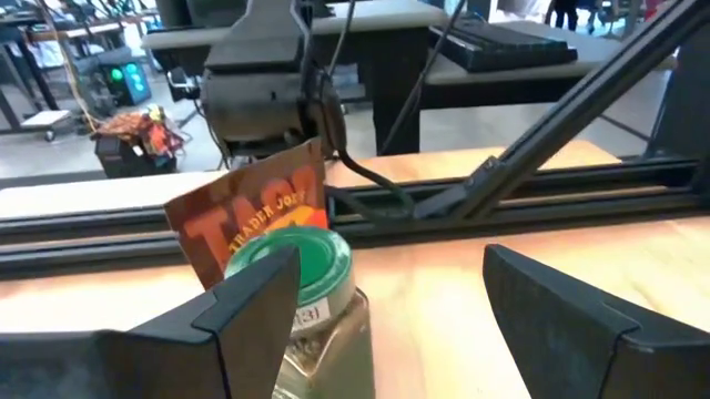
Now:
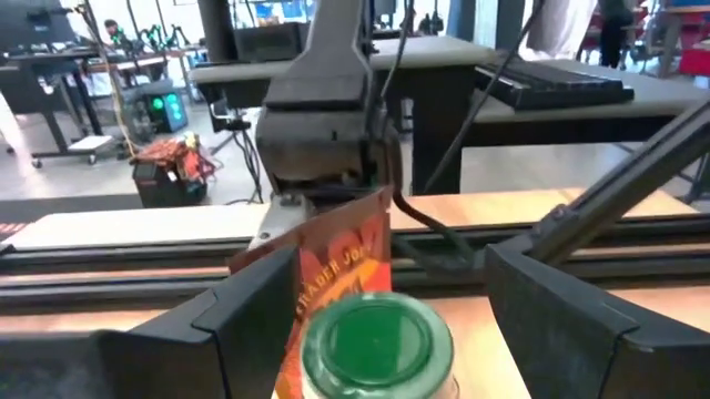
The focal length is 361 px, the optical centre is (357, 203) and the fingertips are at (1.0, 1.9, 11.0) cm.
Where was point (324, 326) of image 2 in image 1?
[251, 253]
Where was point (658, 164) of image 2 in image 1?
[571, 115]
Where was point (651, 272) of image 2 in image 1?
[574, 214]
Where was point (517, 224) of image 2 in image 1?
[458, 178]
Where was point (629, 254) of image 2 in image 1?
[554, 200]
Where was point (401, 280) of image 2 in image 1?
[348, 231]
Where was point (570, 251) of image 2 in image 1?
[500, 199]
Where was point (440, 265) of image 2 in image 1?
[385, 217]
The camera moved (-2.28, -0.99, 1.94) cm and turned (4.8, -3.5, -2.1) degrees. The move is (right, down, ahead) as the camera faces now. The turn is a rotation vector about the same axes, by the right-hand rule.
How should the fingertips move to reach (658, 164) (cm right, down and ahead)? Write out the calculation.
In image 1: (571, 115)
Lens distortion: small
With the camera's turn undone = (571, 115) rotated by (-4.8, 3.5, 2.1) degrees = (601, 152)
Shift in x = 601 - 658 = -57 px
Pixels from centre = 601 - 357 = 244 px
Depth = (focal length × move right - pixels from centre × move ahead) / shift = (361 × (-2.28) - 244 × 1.94) / (-57) = (-823.08 - 473.36) / (-57) = -1296.44 / (-57) = 22.7 cm
Right of the camera ≈ 19.2 cm
Down from the camera ≈ -2.5 cm
From the fingertips = (right, down, depth) - fingertips = (19.2, -2.5, 22.7) - (1.0, 1.9, 11.0) = (18.2, -4.4, 11.7) cm
Between the fingers? no
